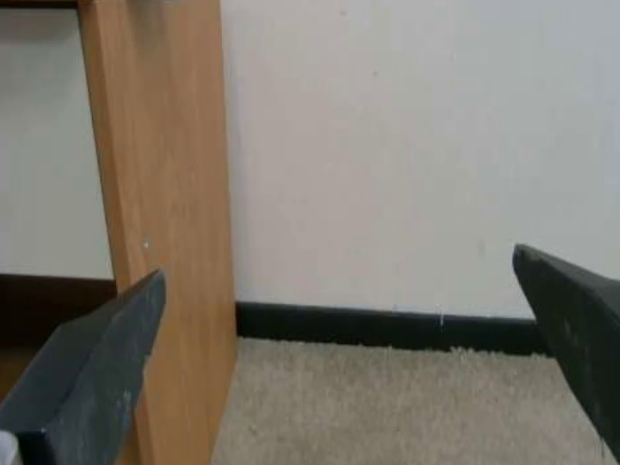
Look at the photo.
the point at x=508, y=359 camera depth - 78.0 centimeters
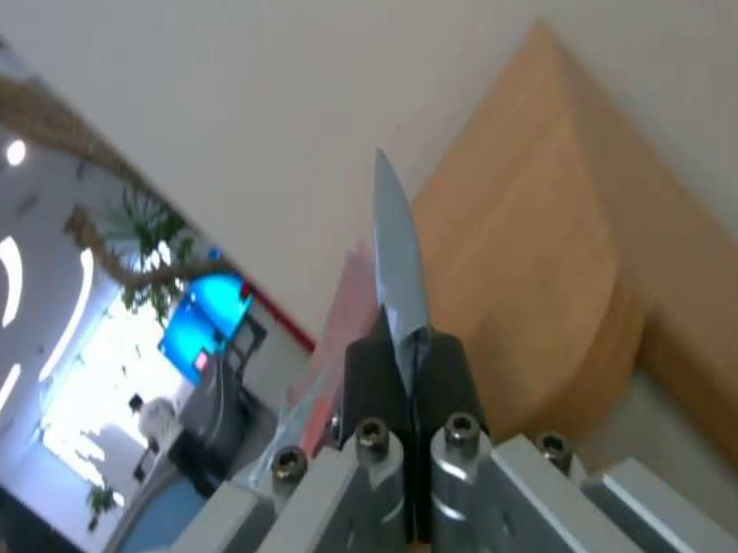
the point at x=530, y=373 camera depth - 14.3 centimeters
